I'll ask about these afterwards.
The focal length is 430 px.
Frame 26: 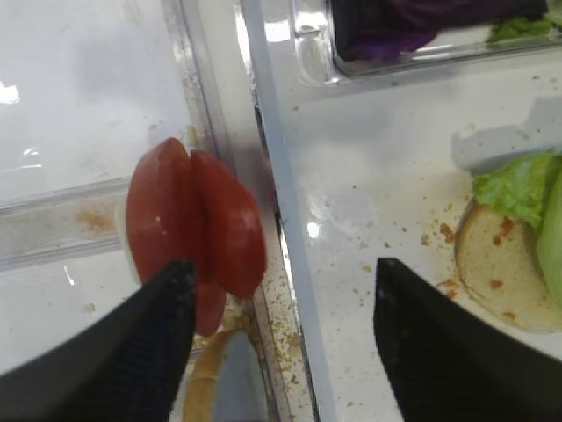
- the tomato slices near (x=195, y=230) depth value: 17 cm
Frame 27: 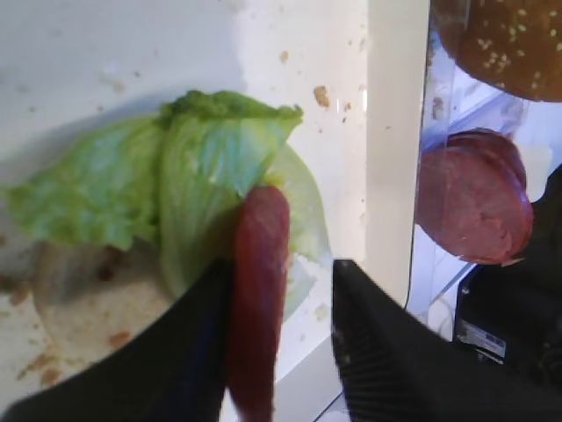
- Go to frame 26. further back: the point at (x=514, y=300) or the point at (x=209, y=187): The point at (x=514, y=300)
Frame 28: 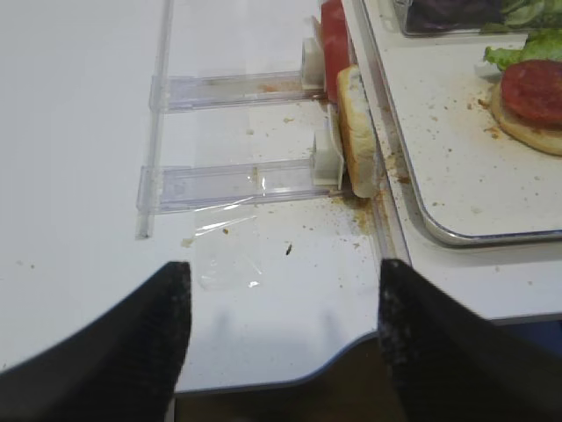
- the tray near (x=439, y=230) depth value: 30 cm
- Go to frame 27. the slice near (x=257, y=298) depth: 10 cm
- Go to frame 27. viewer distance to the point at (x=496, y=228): 22 cm
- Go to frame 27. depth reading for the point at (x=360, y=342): 9 cm
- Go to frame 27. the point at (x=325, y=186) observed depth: 20 cm
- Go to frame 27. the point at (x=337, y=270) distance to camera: 11 cm
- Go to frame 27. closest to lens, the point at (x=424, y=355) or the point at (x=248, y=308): The point at (x=424, y=355)
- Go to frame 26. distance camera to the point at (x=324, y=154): 22 cm
